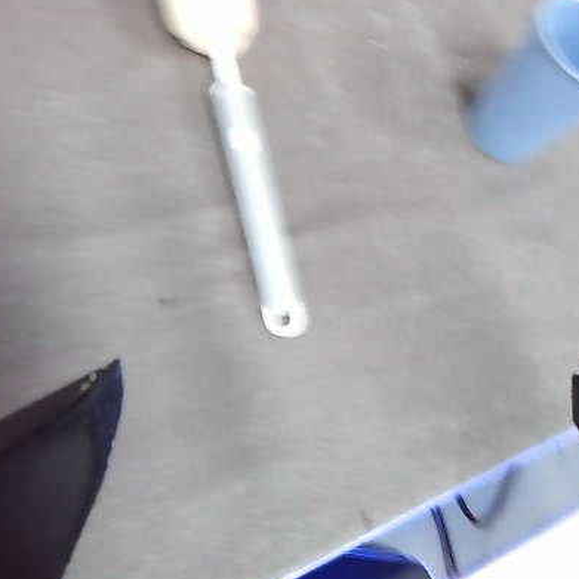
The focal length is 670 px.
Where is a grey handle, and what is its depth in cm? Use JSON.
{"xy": [243, 141], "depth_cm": 40.6}
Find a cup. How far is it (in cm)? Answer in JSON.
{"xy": [533, 96], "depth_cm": 45.2}
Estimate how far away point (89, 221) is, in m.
0.360
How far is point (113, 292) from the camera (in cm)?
34.9
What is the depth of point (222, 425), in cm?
34.5
